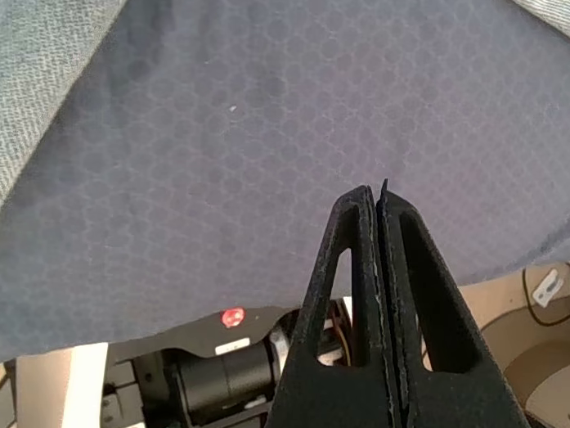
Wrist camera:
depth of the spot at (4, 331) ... 191 millimetres
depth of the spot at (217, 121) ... 174 millimetres
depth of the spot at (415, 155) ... 217 millimetres
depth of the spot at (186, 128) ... 170 millimetres
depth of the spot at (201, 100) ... 168 millimetres
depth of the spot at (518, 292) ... 1225 millimetres
